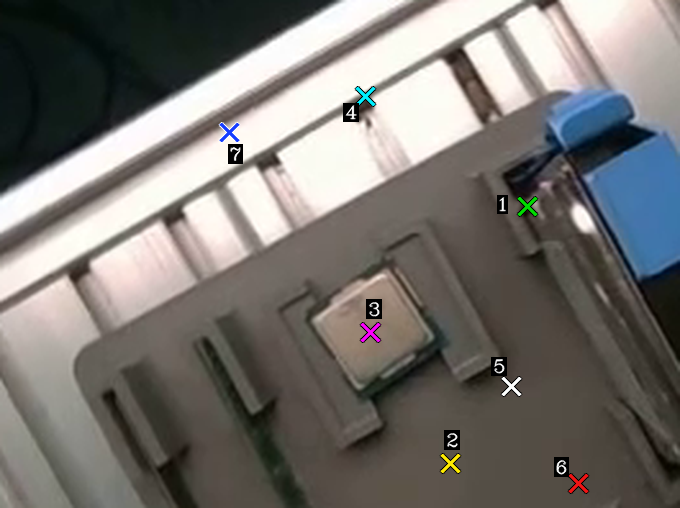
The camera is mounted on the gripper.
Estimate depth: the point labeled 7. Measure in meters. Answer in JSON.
{"estimate_m": 0.386}

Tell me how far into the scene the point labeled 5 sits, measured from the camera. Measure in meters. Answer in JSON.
{"estimate_m": 0.362}

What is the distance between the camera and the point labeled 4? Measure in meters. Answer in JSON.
{"estimate_m": 0.379}

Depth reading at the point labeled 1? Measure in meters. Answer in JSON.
{"estimate_m": 0.326}

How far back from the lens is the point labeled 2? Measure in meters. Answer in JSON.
{"estimate_m": 0.365}

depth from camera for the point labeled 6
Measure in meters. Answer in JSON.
{"estimate_m": 0.359}

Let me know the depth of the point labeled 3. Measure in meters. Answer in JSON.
{"estimate_m": 0.357}

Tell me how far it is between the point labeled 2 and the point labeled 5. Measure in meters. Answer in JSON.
{"estimate_m": 0.035}

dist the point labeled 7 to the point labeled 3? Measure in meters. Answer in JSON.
{"estimate_m": 0.093}

